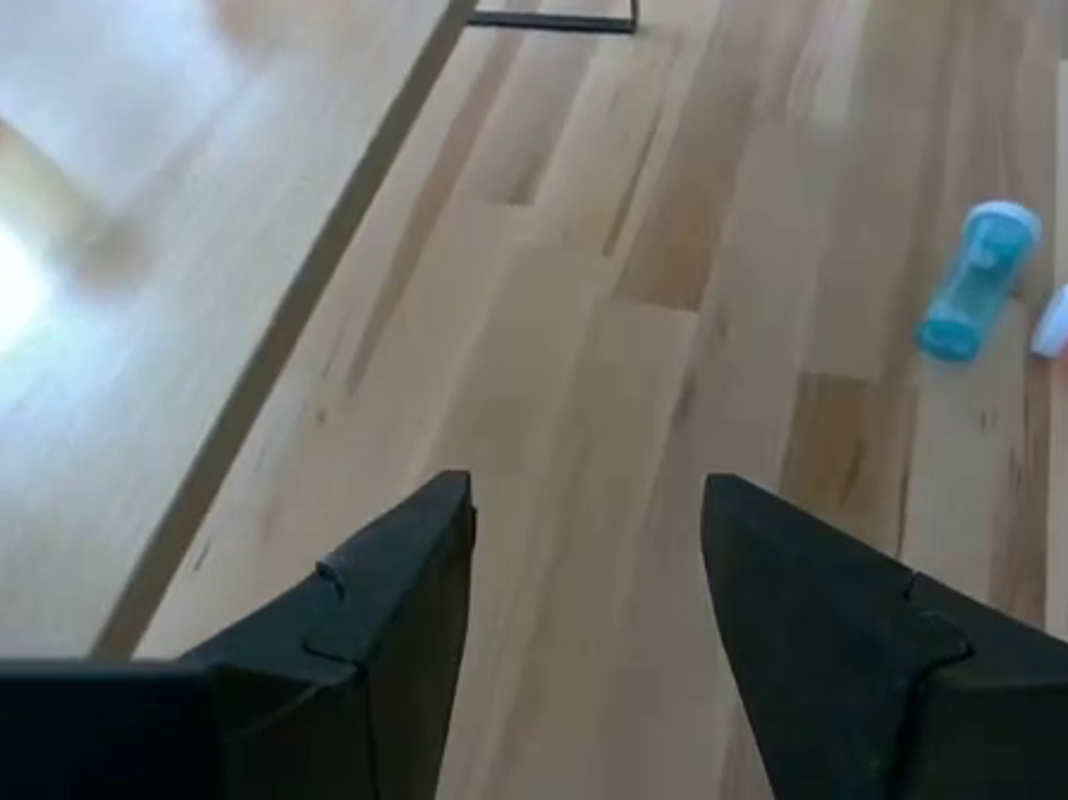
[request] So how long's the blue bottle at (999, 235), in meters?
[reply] Maybe 0.067 m.
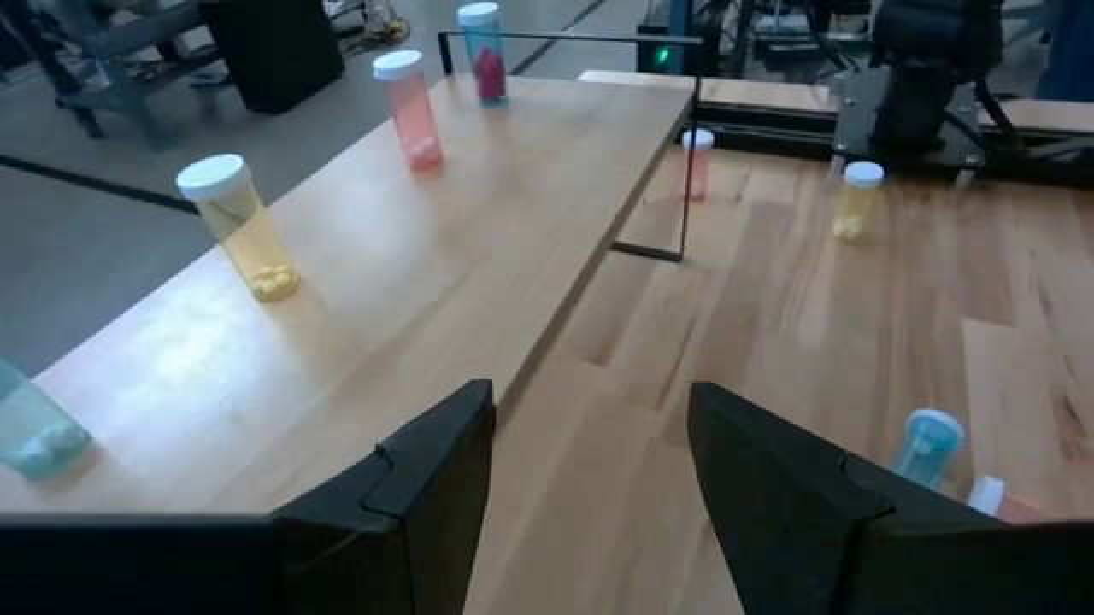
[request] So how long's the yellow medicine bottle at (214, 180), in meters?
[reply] Maybe 0.065 m.
